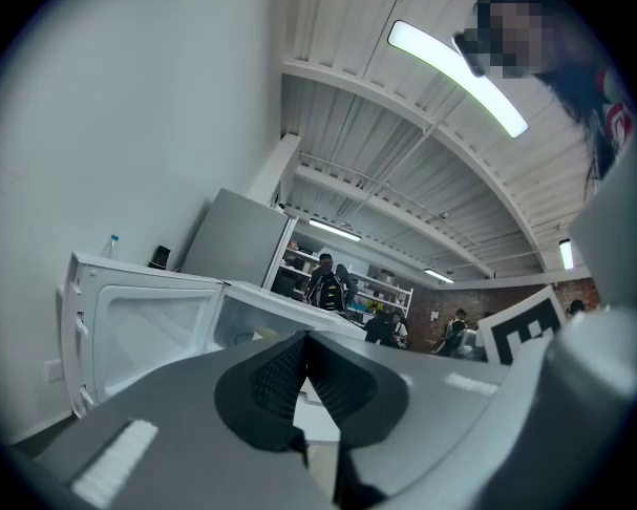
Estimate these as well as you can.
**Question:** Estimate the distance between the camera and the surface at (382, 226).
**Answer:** 3.09 m

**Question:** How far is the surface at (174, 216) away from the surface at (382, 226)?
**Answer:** 3.22 m

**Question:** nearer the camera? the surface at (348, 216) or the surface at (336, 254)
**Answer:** The surface at (348, 216)

